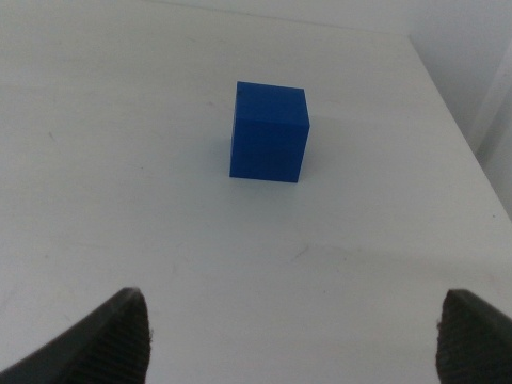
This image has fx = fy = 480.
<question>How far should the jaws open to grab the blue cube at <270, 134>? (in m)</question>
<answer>0.052</answer>
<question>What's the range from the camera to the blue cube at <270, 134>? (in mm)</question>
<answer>330</answer>
